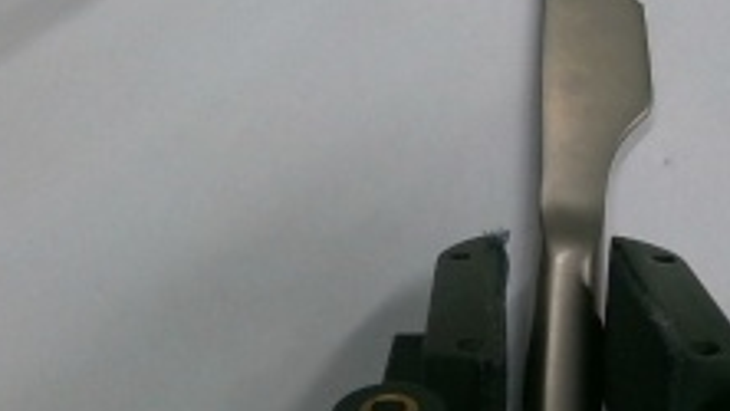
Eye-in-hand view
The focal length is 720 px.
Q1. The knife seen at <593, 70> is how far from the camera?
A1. ~133 mm

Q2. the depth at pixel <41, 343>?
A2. ~120 mm

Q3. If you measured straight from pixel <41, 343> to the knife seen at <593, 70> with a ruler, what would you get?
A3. ~106 mm

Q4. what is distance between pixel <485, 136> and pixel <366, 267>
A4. ~33 mm

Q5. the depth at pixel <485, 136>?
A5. ~131 mm

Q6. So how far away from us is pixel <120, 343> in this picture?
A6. ~119 mm

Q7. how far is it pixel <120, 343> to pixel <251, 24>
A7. ~66 mm

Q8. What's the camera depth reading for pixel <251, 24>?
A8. ~148 mm

